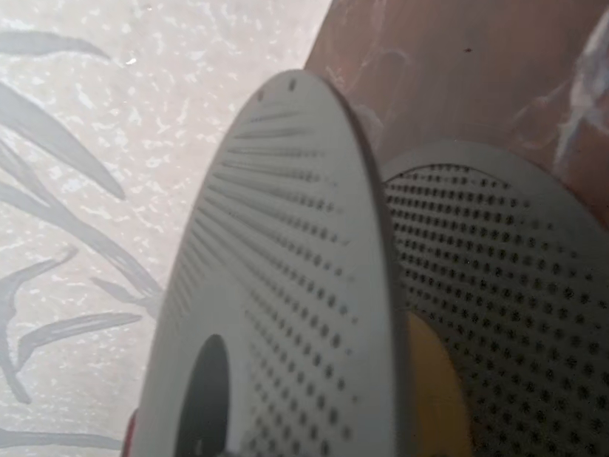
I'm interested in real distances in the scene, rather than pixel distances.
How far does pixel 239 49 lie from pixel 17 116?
172 mm

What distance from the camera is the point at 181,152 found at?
41.6 centimetres

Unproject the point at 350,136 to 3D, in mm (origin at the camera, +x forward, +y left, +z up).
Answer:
(84, -8, 15)

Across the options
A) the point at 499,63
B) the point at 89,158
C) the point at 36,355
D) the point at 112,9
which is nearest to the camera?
the point at 499,63

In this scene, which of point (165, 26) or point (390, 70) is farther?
point (165, 26)

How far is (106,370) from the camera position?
0.555 metres

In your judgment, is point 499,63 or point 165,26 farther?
point 165,26

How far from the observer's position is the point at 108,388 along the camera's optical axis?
573mm

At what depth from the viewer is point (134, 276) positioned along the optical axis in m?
0.485

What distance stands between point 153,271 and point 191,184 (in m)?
0.100

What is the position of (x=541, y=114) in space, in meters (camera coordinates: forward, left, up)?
(0.137, -0.067, 0.031)

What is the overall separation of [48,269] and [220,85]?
0.756 ft

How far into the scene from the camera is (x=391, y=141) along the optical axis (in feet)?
0.690

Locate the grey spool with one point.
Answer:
(311, 282)

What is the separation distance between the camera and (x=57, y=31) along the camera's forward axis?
34.7 centimetres

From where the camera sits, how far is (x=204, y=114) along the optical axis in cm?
39.8

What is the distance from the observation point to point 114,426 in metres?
0.614

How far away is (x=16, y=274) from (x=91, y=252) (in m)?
0.069
